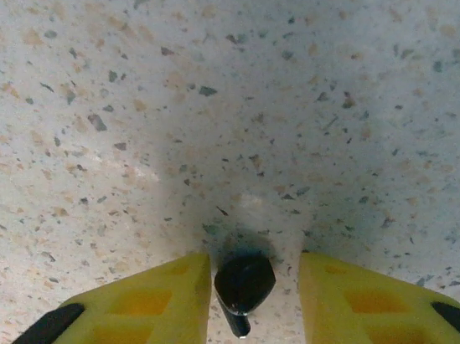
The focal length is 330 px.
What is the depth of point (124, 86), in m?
0.073
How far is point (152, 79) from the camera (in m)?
0.072
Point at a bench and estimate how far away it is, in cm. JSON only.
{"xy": [232, 68], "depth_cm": 6.9}
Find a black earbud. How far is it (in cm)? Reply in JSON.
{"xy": [244, 280], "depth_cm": 8.7}
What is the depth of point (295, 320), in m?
0.105
